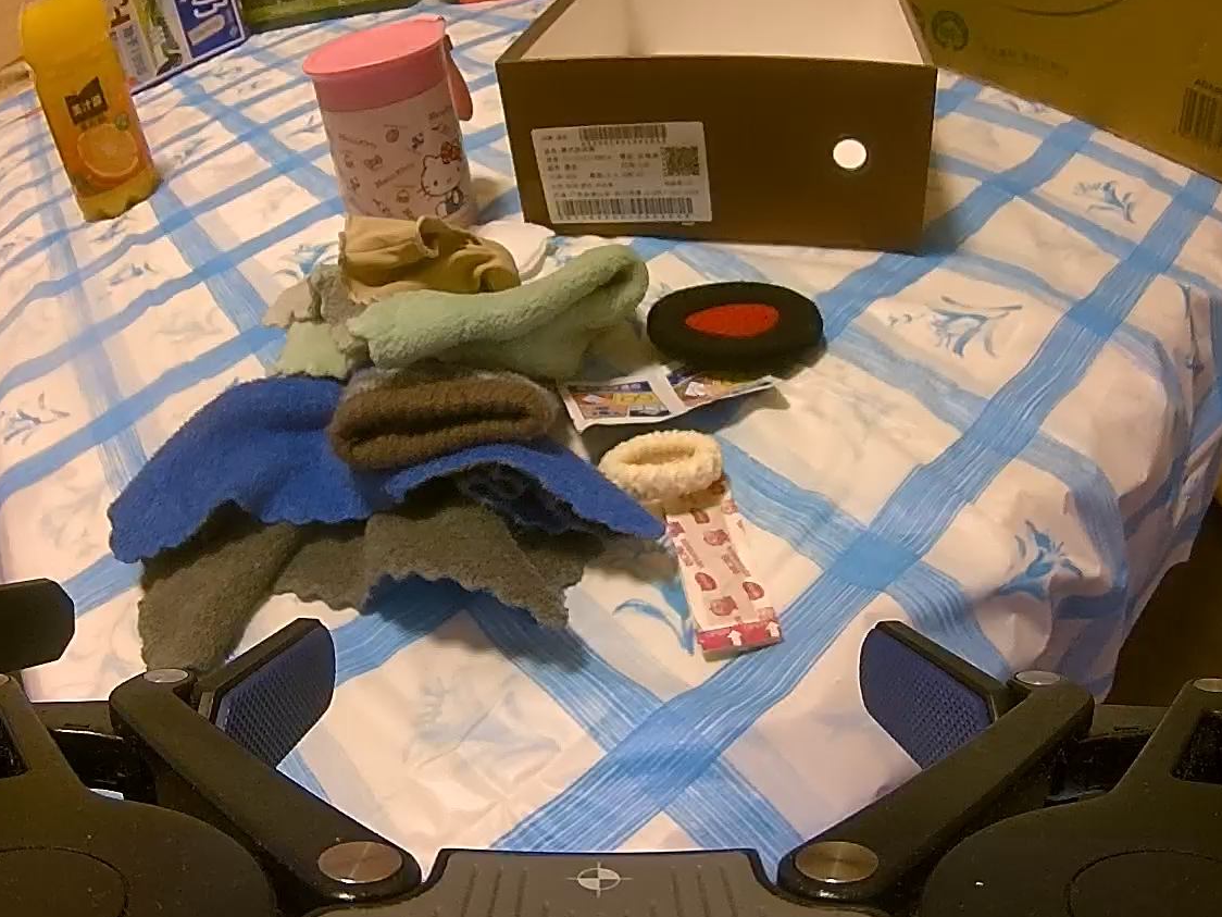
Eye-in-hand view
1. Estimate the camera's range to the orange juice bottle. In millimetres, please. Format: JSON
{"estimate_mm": 533}
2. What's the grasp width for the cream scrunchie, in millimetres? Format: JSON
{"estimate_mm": 47}
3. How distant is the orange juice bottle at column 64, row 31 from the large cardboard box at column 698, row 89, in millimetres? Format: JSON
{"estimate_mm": 557}
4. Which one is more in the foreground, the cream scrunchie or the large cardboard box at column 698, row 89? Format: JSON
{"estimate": "cream scrunchie"}
